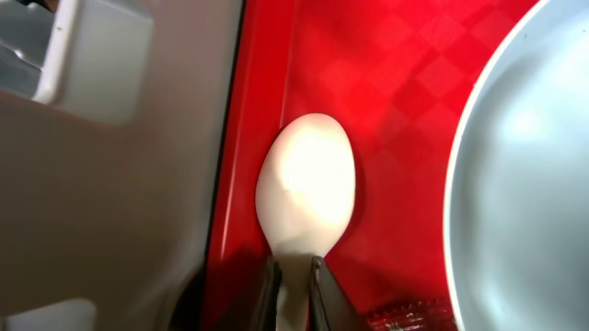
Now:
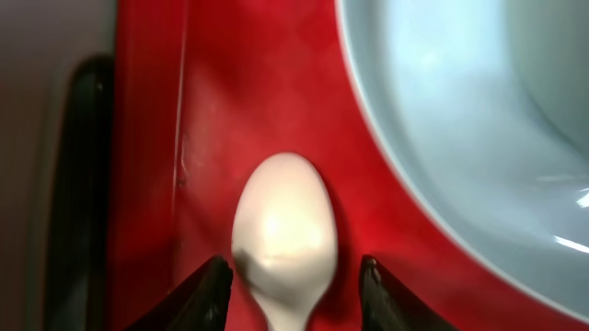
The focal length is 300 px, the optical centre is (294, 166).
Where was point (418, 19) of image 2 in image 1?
[516, 255]
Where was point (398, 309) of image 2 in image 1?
on the gripper
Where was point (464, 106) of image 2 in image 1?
out of view
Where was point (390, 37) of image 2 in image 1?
[487, 271]
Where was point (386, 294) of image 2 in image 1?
on the gripper
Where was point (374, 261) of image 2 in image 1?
on the gripper
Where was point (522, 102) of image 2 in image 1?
out of view
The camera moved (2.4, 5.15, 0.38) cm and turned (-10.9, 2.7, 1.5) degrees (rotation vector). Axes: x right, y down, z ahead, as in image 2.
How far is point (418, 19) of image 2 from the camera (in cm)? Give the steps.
Match in image 1: (516, 255)
Lens distortion: small
With the camera's turn undone = (516, 255) rotated by (10.9, -2.7, -1.5) degrees = (489, 189)
Disparity in y = 189 - 19 = 170 px
Pixels from centre = 189 - 166 = 23 px
Depth = (focal length × move down - pixels from centre × move ahead) / disparity = (300 × 5.15 - 23 × 0.38) / 170 = (1545 - 8.74) / 170 = 1536.26 / 170 = 9.0 cm
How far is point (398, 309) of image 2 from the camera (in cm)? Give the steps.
Match in image 1: it moves with the camera, so can't triangulate
Depth by eye ≈ 6.2 cm
